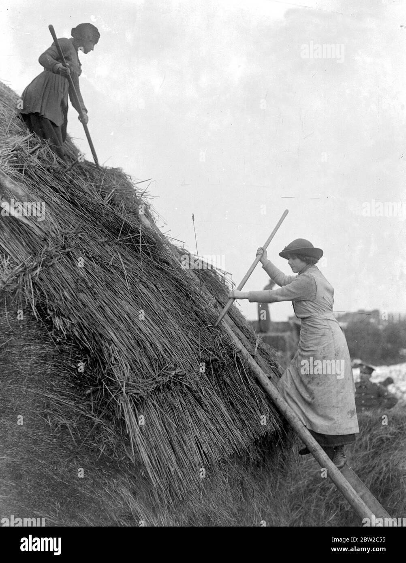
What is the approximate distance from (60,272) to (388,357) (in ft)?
22.7

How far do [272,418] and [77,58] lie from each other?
389cm

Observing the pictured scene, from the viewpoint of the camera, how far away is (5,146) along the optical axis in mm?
3840

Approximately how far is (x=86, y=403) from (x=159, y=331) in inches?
29.9

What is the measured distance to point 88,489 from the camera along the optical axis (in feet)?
10.7

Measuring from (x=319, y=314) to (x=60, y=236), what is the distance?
218cm

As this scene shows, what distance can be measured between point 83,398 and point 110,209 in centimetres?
162

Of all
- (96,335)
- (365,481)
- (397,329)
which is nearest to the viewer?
(96,335)

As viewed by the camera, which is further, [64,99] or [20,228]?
[64,99]

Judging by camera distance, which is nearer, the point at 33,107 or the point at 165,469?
the point at 165,469

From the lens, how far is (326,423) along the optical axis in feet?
12.9

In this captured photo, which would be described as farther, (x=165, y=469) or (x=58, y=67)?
(x=58, y=67)

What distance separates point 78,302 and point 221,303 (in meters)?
1.76

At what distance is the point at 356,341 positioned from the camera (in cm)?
893

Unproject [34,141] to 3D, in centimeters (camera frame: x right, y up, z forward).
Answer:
(-146, 122, 418)

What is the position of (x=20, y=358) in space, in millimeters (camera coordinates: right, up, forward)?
(-1208, -509, 3199)

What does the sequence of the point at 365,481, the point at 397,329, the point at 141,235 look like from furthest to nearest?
the point at 397,329, the point at 365,481, the point at 141,235

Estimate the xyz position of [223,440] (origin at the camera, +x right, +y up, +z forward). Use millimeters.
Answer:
(151, -1193, 3627)

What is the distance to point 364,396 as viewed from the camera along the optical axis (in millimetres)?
7527

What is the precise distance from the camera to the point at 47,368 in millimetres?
3209

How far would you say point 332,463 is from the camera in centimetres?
370

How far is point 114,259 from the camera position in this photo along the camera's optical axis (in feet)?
12.4

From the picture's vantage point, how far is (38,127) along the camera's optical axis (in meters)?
4.49
